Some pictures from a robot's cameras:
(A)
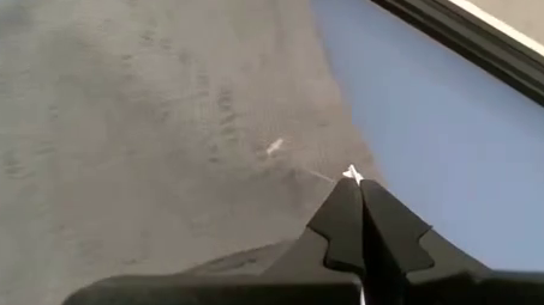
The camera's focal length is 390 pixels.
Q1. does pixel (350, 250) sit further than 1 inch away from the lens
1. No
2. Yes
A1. 2

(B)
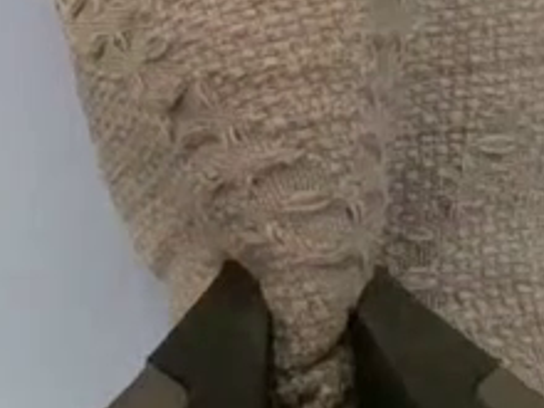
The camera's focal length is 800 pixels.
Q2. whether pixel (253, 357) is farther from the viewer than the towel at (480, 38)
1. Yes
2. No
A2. 2

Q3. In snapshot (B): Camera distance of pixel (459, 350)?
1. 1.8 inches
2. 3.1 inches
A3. 2

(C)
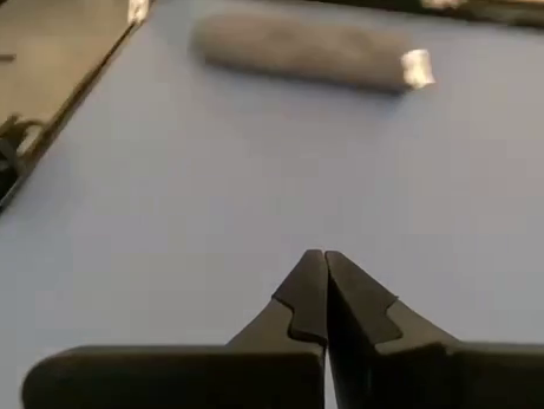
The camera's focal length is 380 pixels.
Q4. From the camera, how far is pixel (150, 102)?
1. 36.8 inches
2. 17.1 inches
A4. 2

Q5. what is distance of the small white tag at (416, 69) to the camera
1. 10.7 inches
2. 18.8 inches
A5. 2

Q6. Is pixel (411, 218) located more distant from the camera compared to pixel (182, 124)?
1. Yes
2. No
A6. 2

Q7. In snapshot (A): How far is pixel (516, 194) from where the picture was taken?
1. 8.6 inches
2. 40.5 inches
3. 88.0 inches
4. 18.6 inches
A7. 1

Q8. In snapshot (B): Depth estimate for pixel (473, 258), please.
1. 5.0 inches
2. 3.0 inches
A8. 1

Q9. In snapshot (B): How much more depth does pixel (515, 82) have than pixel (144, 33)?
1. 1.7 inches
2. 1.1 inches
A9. 2

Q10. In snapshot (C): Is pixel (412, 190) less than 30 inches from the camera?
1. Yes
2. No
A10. 1

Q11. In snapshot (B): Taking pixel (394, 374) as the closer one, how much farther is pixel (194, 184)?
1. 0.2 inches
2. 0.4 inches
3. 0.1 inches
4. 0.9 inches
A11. 4

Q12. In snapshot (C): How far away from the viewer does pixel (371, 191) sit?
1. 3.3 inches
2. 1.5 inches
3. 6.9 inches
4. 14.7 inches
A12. 4

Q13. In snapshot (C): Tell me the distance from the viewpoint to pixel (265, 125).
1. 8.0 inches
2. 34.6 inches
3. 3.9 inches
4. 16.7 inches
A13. 4

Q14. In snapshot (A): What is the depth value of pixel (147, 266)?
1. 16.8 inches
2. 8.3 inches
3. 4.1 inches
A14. 2

